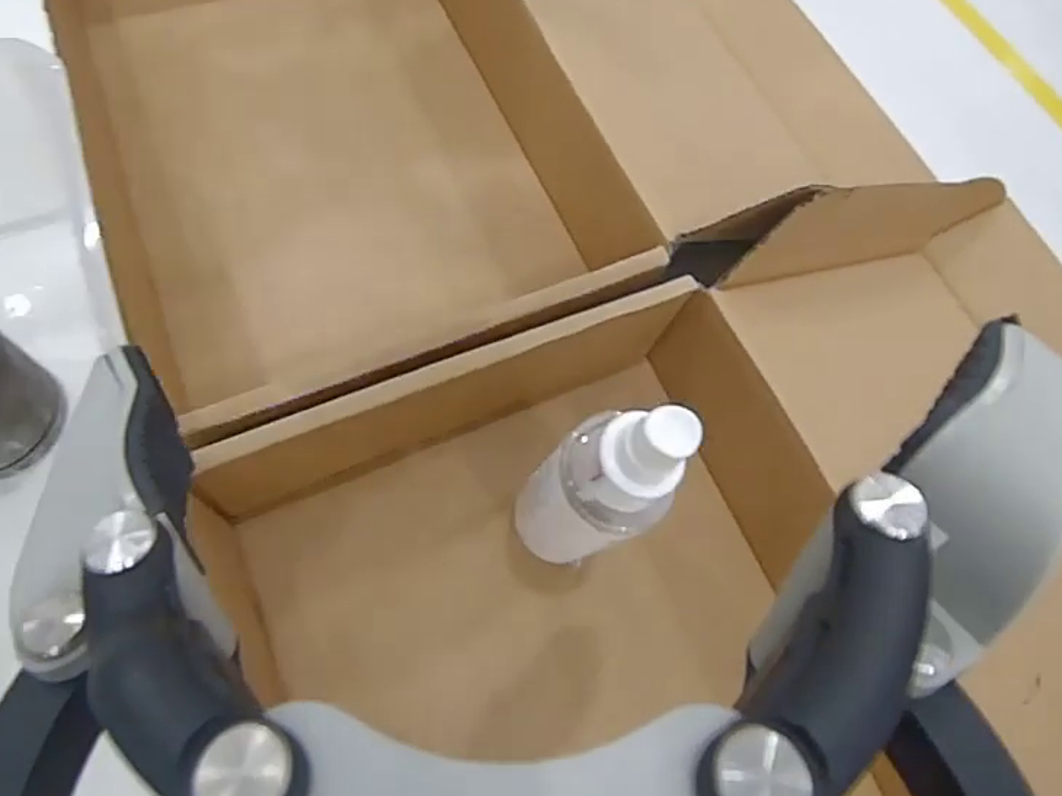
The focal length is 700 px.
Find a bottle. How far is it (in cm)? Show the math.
Location: (607, 486)
Edges: (566, 439), (656, 522)
Apparent span = √((656 - 566)² + (522 - 439)²) = 122 px
Actual span ≈ 3.8 cm
Depth = focal length × actual span / apparent span = 700 × 3.8 / 122 = 21.8 cm
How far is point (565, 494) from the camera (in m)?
0.23
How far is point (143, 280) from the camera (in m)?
0.30
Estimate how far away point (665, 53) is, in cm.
41.0
